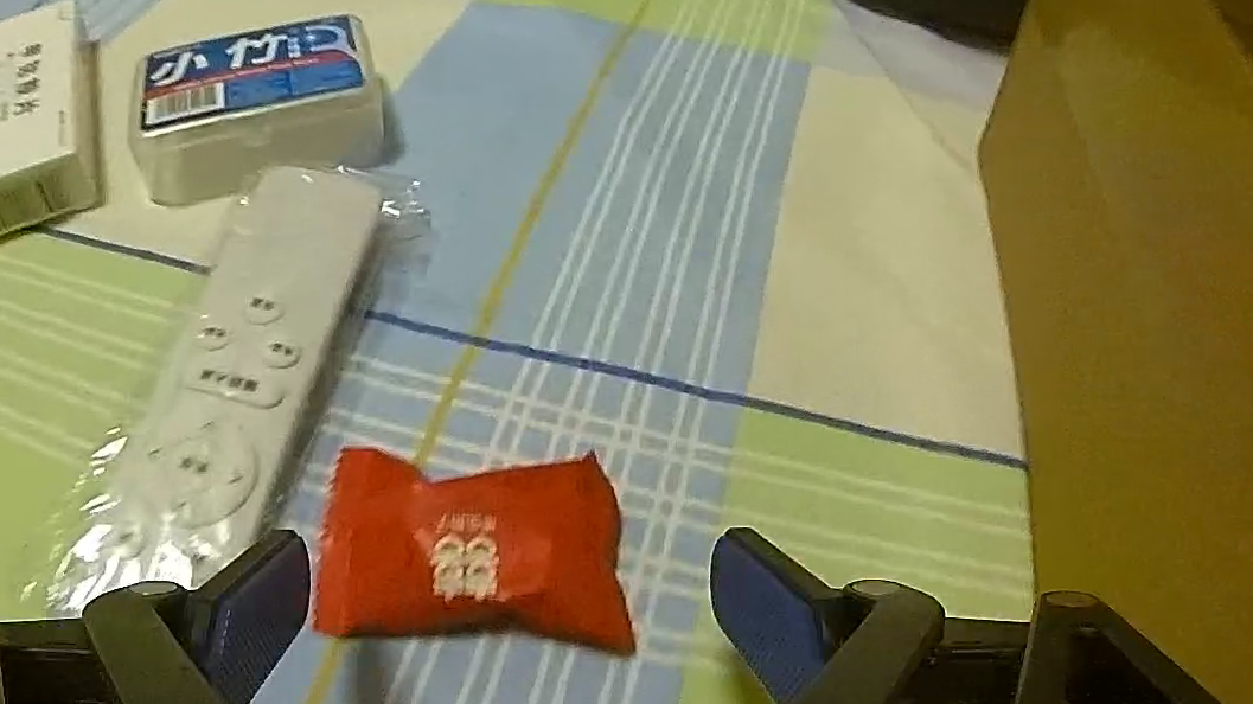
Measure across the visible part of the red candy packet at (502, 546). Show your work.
Physical size ≈ 6.7 cm
Endpoints: (322, 535), (616, 554)
Size in the image = √((616 - 322)² + (554 - 535)²) = 295 px
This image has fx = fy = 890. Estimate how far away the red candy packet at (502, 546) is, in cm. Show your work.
Distance = focal length · physical size / size in the image = 890 · 6.7 / 295 = 20.2 cm
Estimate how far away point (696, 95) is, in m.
0.316
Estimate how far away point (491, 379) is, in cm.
23.5
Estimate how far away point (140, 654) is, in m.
0.078
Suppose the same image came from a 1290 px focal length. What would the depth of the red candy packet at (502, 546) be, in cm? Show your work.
Distance = focal length · physical size / size in the image = 1290 · 6.7 / 295 = 29.3 cm
